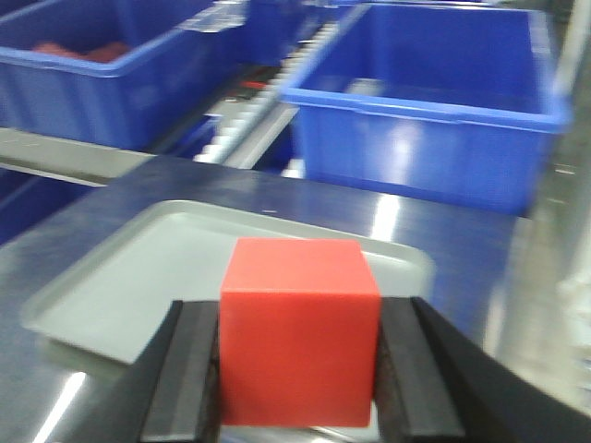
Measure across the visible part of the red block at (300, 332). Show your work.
Real size ≈ 3.4 cm
Opposite edges: (220, 331), (378, 334)
Size in the image = sqrt((378 - 220)^2 + (334 - 331)^2) = 158 px
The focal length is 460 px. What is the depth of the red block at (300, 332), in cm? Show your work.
Distance from the camera = focal length * real size / size in the image = 460 * 3.4 / 158 = 9.9 cm
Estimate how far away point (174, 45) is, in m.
0.759
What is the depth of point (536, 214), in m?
0.613
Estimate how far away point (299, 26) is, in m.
0.994
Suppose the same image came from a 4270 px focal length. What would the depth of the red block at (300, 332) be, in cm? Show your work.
Distance from the camera = focal length * real size / size in the image = 4270 * 3.4 / 158 = 91.9 cm
